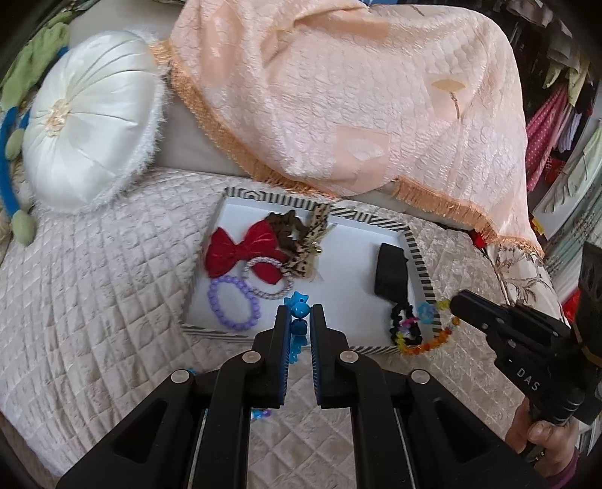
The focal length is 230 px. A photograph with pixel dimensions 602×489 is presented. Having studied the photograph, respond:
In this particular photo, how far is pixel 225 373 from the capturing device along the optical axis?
6.3 centimetres

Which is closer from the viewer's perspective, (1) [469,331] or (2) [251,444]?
(2) [251,444]

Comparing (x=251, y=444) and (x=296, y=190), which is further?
(x=296, y=190)

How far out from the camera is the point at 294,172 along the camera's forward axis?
377 mm

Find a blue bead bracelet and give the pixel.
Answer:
[300, 310]

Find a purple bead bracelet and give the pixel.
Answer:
(233, 301)

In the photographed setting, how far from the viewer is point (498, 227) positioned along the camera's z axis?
1.636 ft

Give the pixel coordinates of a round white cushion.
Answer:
(87, 124)

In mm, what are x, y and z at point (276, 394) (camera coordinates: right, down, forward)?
(-8, 43, 61)

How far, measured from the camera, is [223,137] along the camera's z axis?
379 millimetres

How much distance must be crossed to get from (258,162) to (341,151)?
0.158 meters

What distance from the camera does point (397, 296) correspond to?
1.010 ft

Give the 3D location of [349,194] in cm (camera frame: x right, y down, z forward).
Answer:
(9.5, -11.6, 44.4)

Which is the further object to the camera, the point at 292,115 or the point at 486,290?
the point at 486,290

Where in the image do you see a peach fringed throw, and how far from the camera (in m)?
[358,94], 0.335 m

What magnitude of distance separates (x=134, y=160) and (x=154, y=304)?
0.237 metres

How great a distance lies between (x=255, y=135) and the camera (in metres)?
0.343

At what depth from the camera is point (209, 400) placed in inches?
2.30

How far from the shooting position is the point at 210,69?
279 mm

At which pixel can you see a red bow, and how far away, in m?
(241, 252), 0.289 m

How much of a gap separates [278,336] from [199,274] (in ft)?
0.689

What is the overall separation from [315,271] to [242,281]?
10.3 cm
